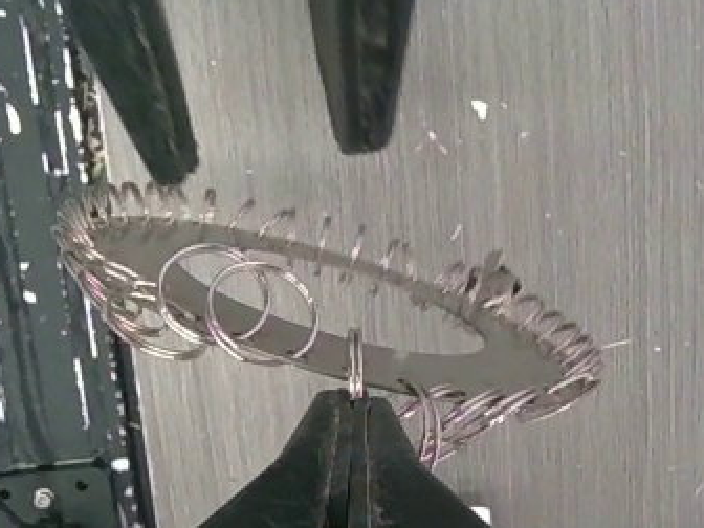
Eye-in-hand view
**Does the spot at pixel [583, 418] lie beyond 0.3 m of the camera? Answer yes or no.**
yes

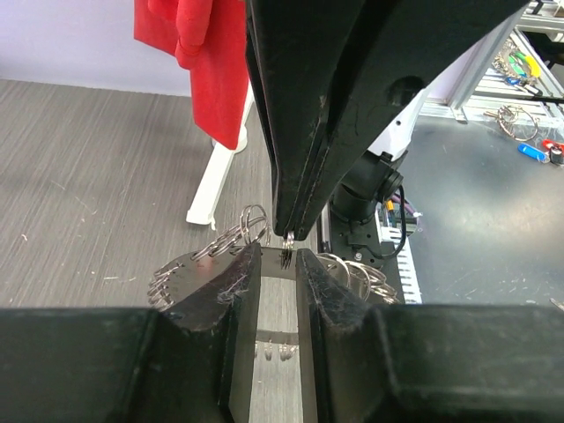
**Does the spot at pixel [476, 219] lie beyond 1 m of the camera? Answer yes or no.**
no

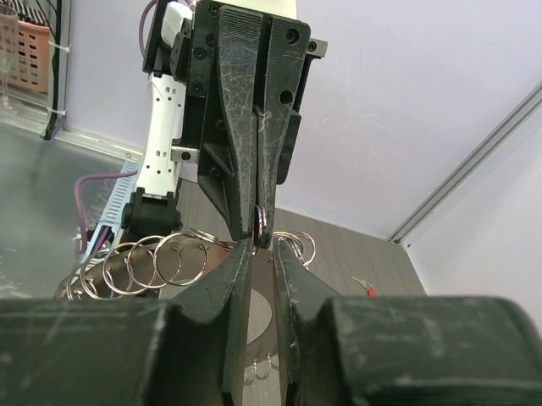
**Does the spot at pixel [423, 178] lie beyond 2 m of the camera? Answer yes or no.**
no

